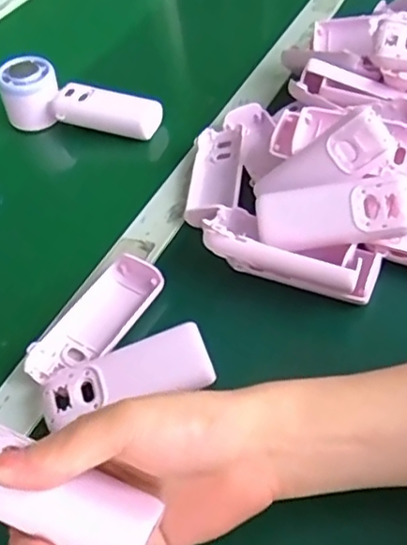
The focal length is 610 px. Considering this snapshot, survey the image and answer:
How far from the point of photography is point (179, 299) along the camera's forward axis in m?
0.45

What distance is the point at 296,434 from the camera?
0.30 metres

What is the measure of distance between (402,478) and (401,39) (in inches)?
13.54

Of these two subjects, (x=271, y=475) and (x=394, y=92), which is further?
(x=394, y=92)

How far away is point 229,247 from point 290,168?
8.4 centimetres

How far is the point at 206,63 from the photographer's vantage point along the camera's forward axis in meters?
1.66

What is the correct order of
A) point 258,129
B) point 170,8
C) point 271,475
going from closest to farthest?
point 271,475
point 258,129
point 170,8

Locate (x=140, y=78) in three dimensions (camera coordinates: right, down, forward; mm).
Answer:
(-139, -423, 1303)

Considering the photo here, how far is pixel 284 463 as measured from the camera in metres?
0.30

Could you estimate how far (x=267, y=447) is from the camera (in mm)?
302

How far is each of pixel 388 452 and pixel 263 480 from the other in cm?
6.4

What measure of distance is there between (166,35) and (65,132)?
68.6 cm

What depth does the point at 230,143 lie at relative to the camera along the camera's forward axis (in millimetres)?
522

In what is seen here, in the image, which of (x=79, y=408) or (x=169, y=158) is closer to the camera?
(x=79, y=408)

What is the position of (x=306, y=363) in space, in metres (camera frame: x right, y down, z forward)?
(0.073, 0.064, 0.437)

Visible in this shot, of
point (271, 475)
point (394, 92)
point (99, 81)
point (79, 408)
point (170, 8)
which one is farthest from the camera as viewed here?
point (99, 81)

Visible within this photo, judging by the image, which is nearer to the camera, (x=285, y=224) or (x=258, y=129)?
(x=285, y=224)

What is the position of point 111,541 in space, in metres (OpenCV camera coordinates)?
(-0.040, 0.116, 0.275)

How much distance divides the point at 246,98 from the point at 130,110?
4.55 inches

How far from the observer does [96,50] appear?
49.60 inches

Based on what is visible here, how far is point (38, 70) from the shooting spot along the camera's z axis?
586mm

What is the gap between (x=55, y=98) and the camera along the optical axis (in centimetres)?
58.5

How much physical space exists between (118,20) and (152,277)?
0.92 metres
